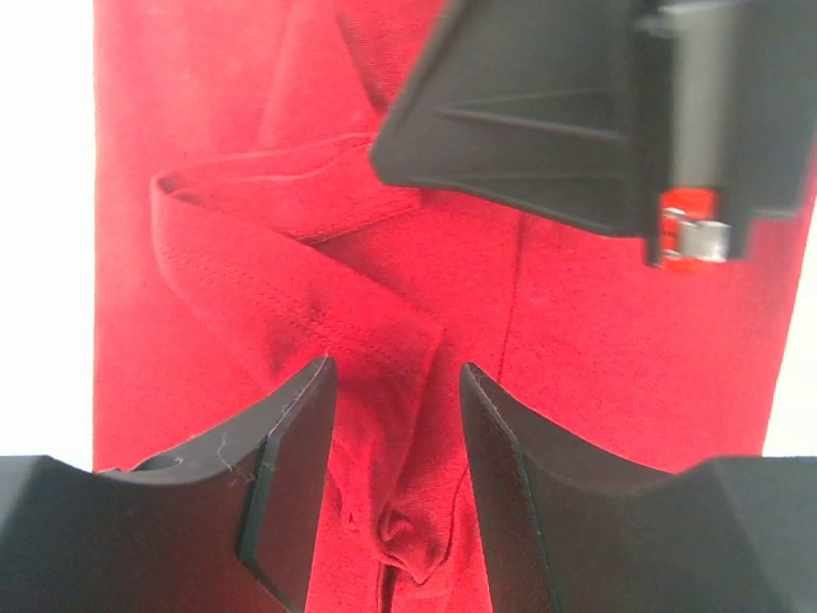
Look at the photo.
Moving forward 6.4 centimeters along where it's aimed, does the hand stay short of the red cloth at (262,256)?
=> No
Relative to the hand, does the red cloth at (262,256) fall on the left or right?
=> Left
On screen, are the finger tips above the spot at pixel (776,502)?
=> Yes
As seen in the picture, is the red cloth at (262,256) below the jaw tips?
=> No
